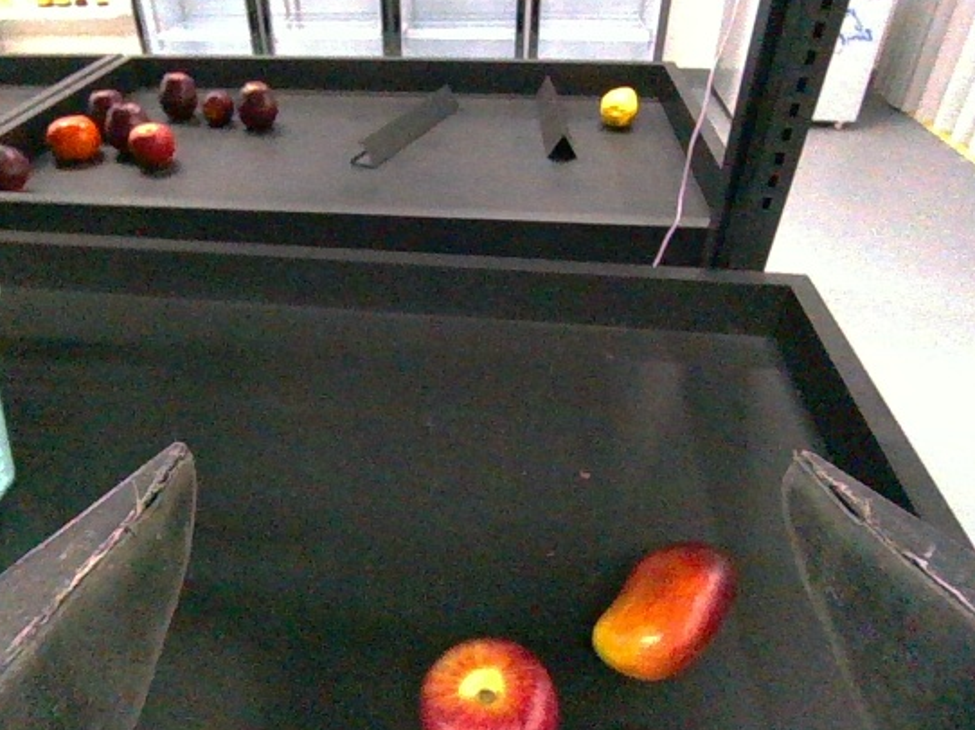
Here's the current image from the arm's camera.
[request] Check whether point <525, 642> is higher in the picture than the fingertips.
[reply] No.
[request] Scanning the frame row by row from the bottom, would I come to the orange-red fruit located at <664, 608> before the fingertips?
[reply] Yes.
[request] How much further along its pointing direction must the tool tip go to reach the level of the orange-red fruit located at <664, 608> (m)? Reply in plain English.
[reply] The forward distance from the fingertips along the approach axis to the orange-red fruit located at <664, 608> is 0.226 m.
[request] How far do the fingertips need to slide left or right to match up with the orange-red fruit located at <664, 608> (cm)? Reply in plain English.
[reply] The side offset from the fingertips to the orange-red fruit located at <664, 608> works out to 14.2 cm right.
